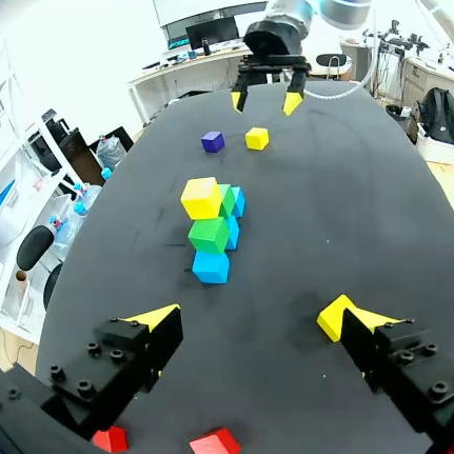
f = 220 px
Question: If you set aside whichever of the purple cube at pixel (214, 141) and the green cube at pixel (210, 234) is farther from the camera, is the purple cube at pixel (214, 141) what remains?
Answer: no

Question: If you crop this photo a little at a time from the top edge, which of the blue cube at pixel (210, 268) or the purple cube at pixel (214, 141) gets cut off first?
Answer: the purple cube

